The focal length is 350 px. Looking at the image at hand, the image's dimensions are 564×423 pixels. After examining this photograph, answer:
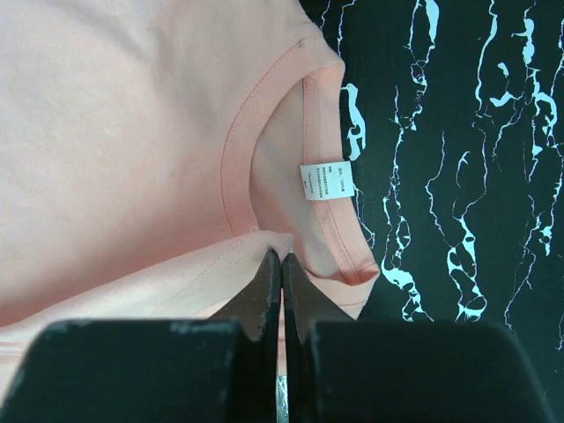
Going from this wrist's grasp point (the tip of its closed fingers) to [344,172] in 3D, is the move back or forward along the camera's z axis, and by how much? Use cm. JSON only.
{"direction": "forward", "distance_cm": 8.9}

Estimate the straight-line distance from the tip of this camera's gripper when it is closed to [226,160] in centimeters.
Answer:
11.5

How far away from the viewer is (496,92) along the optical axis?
0.803 ft

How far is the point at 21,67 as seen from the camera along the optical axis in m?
0.212

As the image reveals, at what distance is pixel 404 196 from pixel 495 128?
8.2 centimetres

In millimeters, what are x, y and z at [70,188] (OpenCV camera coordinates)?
(-148, -19, 236)

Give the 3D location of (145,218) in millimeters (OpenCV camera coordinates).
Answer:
(-100, 2, 246)

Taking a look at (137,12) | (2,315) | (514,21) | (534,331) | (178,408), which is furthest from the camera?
(534,331)

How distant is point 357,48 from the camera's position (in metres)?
0.228

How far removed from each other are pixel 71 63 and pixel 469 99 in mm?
267

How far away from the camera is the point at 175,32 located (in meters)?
0.215

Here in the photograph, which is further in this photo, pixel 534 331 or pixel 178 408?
pixel 534 331

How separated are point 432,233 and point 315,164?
0.364 feet

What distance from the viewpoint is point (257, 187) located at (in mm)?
248

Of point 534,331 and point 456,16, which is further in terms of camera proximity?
point 534,331

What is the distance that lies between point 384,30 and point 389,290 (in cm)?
19.3

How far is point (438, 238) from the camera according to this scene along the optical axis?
0.896 ft

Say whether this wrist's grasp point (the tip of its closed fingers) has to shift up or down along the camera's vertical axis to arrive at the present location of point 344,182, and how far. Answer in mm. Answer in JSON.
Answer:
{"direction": "up", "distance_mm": 42}

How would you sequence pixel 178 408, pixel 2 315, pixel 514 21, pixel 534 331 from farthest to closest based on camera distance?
pixel 534 331, pixel 2 315, pixel 514 21, pixel 178 408

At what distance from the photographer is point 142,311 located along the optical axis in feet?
0.718

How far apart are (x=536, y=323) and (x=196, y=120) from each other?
1.101ft

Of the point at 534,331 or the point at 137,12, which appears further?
the point at 534,331

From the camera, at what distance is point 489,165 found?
260 millimetres

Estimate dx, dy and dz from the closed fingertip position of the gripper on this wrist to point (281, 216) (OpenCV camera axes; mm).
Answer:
(-1, -19, 107)

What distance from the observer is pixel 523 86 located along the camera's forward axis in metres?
0.245

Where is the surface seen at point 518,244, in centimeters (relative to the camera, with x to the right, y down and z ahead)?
(19.2, 2.4, 28.1)

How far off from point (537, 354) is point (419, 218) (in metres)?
0.189
